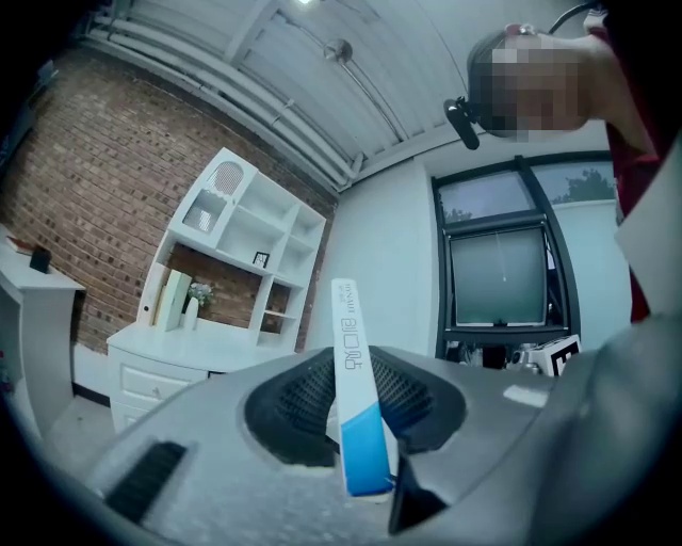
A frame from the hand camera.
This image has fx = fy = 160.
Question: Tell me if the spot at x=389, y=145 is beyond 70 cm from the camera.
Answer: Yes.

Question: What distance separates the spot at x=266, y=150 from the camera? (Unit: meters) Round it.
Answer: Depth: 1.30 m.

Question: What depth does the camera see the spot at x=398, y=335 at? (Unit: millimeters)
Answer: Close to 964 mm.

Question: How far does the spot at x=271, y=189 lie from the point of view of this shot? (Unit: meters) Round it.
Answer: 1.12 m from the camera.

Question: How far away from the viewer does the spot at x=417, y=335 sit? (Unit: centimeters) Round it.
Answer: Roughly 87 cm.

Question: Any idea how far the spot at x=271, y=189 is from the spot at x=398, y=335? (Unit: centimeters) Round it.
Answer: It's about 141 cm.

